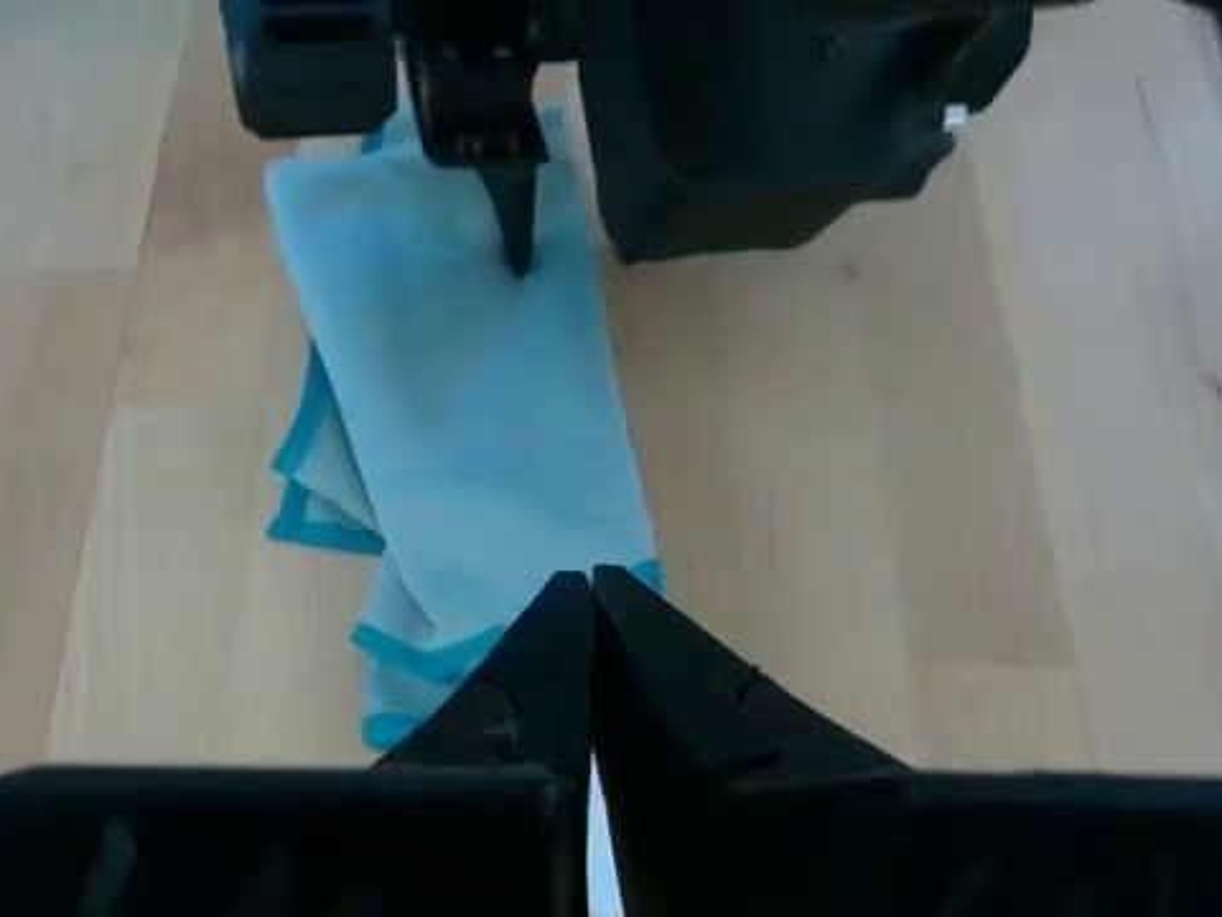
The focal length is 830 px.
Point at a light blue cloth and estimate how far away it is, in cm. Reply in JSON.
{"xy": [456, 457], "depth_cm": 24.0}
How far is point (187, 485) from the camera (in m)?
0.240
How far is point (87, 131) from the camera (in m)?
0.282
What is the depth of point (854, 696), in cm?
22.3
